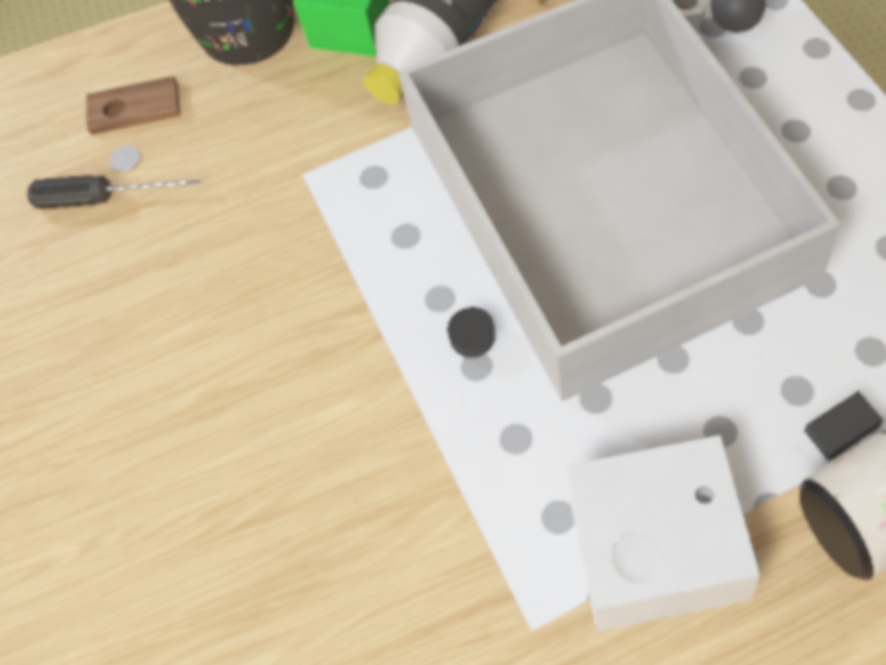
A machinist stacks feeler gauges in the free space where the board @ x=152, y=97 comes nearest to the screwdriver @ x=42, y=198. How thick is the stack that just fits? Approx. 0.048 metres.
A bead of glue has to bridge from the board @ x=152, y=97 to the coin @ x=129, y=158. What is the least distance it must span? Approx. 0.019 metres.
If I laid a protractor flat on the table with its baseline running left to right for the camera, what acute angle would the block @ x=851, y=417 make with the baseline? Approx. 30°.
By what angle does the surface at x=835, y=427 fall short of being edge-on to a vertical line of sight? Approx. 90°.
